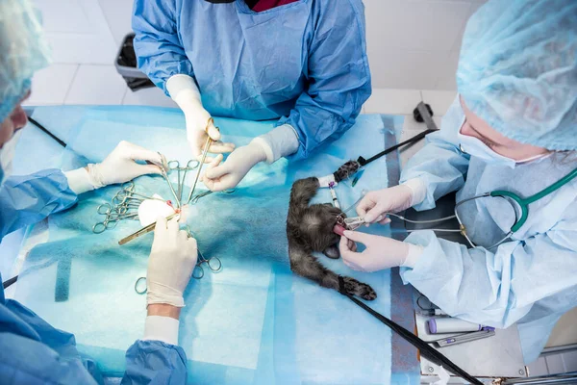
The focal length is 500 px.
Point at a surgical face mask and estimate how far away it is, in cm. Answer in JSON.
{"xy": [490, 154], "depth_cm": 83.8}
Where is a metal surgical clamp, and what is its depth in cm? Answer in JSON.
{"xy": [202, 159], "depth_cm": 107.2}
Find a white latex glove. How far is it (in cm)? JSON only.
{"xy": [114, 168], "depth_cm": 106.6}
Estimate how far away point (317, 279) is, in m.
0.996
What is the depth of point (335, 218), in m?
1.027
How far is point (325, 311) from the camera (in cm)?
97.3
